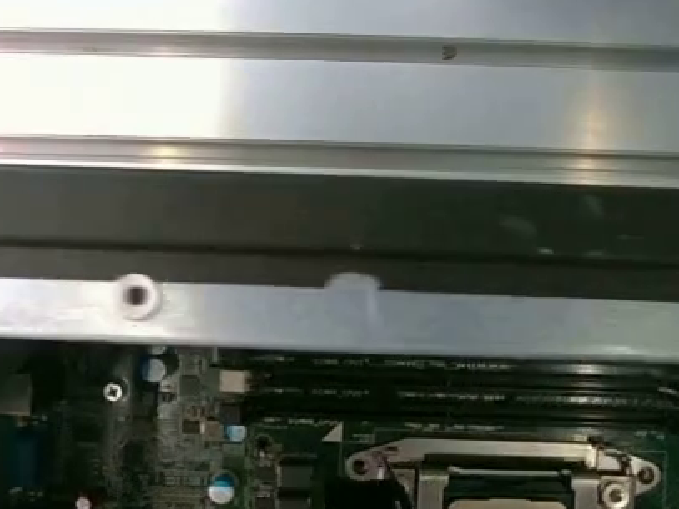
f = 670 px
Prompt: Is the gap between the camera and pixel column 50, row 418 smaller than 12 cm?
a: Yes
b: No
Response: b

Prompt: how far away is pixel column 127, row 291 from pixel column 50, row 418
a: 8.0 cm
b: 36.4 cm
c: 77.7 cm
d: 17.1 cm
Response: d

Prompt: Which lies at a shorter distance from the camera: pixel column 127, row 291 or pixel column 584, row 474?
a: pixel column 584, row 474
b: pixel column 127, row 291
Response: b

